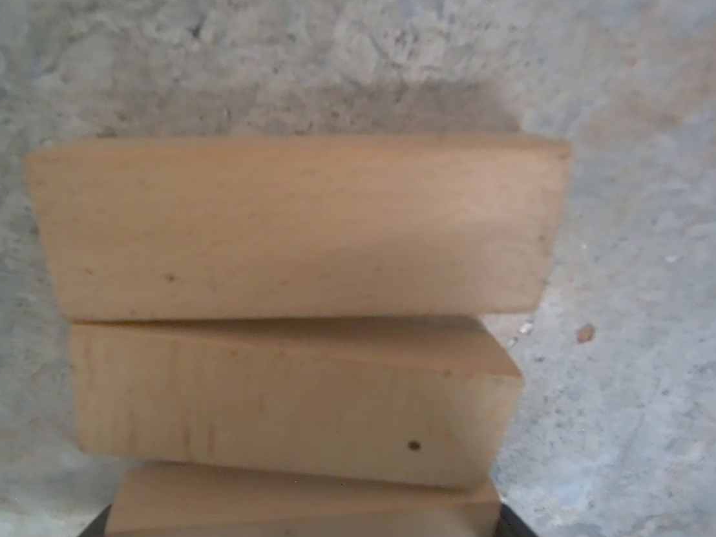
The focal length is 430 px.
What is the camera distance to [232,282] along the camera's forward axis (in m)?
0.06

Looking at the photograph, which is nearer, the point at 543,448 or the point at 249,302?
the point at 249,302

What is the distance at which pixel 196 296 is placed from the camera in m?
0.06

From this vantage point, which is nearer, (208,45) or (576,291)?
(208,45)

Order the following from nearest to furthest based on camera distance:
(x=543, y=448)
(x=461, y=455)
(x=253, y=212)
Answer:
(x=253, y=212) → (x=461, y=455) → (x=543, y=448)

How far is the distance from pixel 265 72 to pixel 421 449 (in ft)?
0.22

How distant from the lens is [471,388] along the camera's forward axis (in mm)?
76

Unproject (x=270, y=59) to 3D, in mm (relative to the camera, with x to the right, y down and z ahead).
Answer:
(-14, -30, 67)

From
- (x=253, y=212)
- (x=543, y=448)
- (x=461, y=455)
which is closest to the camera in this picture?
(x=253, y=212)

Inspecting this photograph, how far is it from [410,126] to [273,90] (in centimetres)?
2.3

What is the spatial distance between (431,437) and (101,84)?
0.08 meters

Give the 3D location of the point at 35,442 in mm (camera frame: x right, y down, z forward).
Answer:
(-71, 36, 85)

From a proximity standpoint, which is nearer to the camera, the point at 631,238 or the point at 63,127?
the point at 63,127

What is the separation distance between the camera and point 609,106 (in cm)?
7.7

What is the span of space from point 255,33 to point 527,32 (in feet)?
0.14

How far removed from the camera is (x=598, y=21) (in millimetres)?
72

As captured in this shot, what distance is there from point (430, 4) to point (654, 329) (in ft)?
0.24

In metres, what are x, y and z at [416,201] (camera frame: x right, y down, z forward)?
(0.008, -0.009, 0.063)

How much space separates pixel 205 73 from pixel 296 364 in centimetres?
4.6

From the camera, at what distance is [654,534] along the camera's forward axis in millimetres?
118

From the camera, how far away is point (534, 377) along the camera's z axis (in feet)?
0.31

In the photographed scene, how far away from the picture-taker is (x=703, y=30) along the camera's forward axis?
0.246ft

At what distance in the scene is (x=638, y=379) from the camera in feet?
0.33
